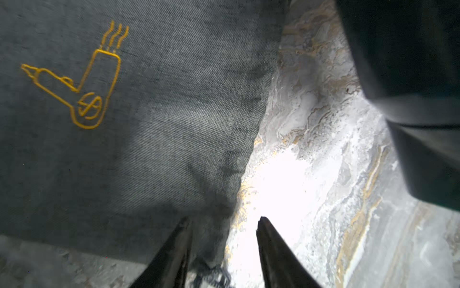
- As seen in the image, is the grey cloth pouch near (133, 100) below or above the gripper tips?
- Above.
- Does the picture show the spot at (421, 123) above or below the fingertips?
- Above.
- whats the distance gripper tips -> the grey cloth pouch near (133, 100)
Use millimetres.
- Approx. 98 mm.
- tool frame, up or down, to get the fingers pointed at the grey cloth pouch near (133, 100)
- Up.
